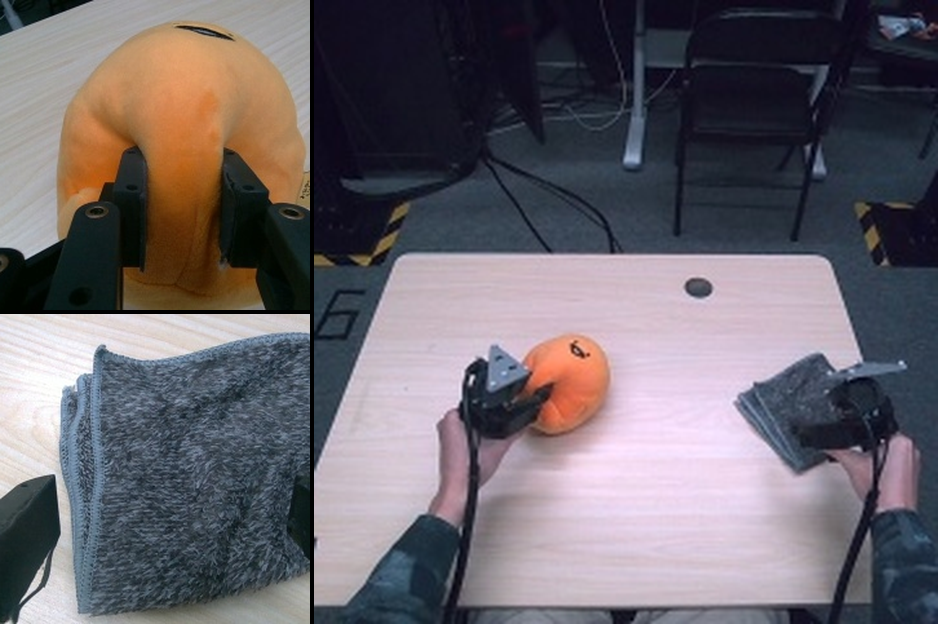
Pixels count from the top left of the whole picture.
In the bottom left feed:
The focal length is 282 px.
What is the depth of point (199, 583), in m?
0.133
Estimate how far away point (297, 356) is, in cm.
16.1
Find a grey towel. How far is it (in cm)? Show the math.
Position in the image: (199, 463)
Edges: (192, 353), (221, 596)
Size in the image = √((221 − 192)² + (596 − 353)²) = 245 px
True size ≈ 13.7 cm
Depth = focal length × true size / size in the image = 282 × 13.7 / 245 = 15.8 cm
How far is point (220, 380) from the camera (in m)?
0.161
